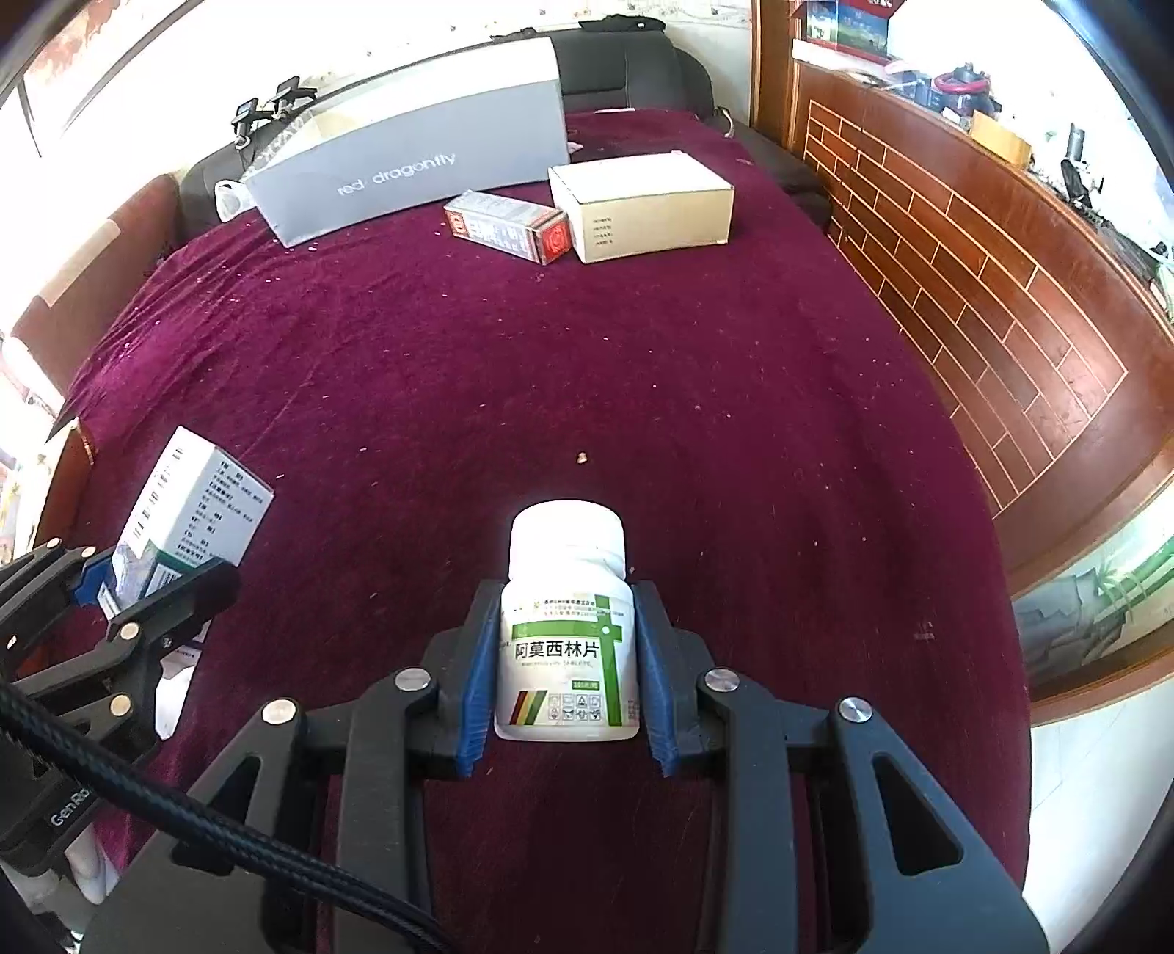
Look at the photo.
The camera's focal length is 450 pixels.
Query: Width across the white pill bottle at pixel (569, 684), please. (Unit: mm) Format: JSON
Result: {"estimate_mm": 30}
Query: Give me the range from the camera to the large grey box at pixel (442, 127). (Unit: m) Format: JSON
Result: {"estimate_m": 0.260}
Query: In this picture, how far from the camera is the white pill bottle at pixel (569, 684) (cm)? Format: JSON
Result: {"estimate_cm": 8.6}
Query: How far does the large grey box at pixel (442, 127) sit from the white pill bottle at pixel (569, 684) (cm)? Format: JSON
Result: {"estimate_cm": 37.1}
